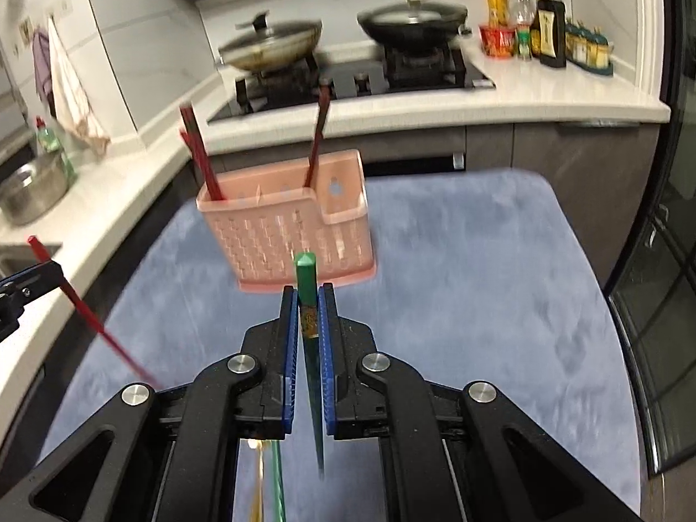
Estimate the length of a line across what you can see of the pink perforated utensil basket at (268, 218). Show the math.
Physical size ≈ 17.9 cm
Edge pixels: (217, 238), (367, 213)
Apparent size = √((367 − 217)² + (238 − 213)²) = 152 px
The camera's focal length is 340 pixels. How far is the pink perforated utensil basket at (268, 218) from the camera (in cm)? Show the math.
Distance from the camera = focal length × physical size ÷ apparent size = 340 × 17.9 ÷ 152 = 40.0 cm
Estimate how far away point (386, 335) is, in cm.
35.5
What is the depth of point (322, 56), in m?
1.17
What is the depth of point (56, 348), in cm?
41.3
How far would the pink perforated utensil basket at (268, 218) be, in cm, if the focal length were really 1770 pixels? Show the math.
Distance from the camera = focal length × physical size ÷ apparent size = 1770 × 17.9 ÷ 152 = 208.4 cm
